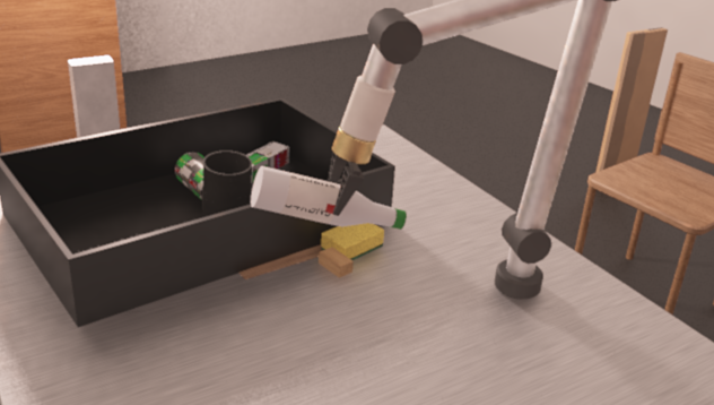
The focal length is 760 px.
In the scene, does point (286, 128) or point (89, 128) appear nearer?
point (286, 128)

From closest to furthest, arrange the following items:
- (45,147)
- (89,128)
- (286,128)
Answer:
1. (45,147)
2. (286,128)
3. (89,128)

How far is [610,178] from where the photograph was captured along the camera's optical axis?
8.559 feet

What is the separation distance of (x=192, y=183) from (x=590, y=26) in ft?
2.618

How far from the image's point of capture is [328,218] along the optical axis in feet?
3.649

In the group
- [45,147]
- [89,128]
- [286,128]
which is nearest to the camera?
[45,147]

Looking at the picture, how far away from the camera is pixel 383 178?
1410 millimetres

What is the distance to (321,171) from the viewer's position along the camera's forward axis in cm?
161.7

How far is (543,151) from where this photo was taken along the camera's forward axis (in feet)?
3.815

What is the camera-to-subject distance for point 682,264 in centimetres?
239.9

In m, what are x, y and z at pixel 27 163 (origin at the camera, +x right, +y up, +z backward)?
(-0.600, 0.071, -1.399)

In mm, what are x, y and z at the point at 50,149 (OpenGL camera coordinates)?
(-565, 97, -1414)

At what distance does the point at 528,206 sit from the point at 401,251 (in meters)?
0.271

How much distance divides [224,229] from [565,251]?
2.067 ft

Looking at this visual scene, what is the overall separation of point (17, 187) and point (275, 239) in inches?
16.90

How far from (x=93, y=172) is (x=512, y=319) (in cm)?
84.3

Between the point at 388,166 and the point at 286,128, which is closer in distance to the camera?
the point at 388,166

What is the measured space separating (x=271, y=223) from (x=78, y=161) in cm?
43.4

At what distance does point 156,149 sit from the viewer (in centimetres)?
154.7

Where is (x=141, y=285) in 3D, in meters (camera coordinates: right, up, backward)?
(-0.331, -0.128, -1.182)

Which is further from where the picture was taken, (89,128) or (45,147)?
(89,128)

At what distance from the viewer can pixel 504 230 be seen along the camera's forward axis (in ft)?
4.137

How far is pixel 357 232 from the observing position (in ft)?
4.458
